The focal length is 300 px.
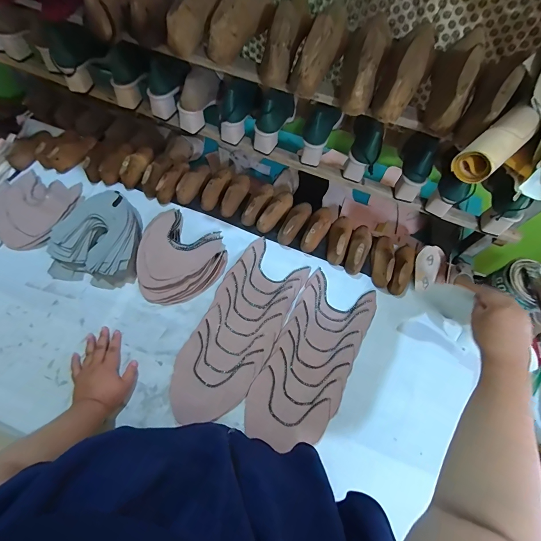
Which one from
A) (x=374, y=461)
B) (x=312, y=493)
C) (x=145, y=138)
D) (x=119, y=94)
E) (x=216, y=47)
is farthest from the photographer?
(x=145, y=138)

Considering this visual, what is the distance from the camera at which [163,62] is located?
68.3 cm

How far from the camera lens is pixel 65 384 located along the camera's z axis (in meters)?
0.626

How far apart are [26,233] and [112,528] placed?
77.6 cm

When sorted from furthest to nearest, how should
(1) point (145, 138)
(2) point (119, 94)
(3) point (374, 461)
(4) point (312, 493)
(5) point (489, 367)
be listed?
(1) point (145, 138) → (2) point (119, 94) → (3) point (374, 461) → (5) point (489, 367) → (4) point (312, 493)

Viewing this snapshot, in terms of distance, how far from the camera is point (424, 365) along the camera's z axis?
0.666m

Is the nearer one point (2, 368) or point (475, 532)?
point (475, 532)

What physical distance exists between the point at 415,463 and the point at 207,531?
0.527 meters

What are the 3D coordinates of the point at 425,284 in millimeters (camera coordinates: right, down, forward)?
(363, 33, 712)

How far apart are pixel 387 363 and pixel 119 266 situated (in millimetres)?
637

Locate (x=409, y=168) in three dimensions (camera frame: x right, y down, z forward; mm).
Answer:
(295, -217, 645)

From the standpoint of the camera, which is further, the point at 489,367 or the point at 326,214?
the point at 326,214

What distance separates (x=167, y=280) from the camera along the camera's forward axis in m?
0.695

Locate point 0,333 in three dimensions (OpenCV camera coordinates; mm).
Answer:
(-585, 136, 659)

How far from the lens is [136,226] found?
718 mm

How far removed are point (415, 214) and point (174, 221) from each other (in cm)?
74.9

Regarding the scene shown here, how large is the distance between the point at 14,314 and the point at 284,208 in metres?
0.666

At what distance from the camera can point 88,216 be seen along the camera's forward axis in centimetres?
71.5

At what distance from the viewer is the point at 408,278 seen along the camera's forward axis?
704 mm

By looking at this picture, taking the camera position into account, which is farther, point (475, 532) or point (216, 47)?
point (216, 47)

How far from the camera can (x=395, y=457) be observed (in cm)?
60.5

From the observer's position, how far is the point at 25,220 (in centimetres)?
75.8

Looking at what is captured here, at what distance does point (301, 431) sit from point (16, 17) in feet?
3.699
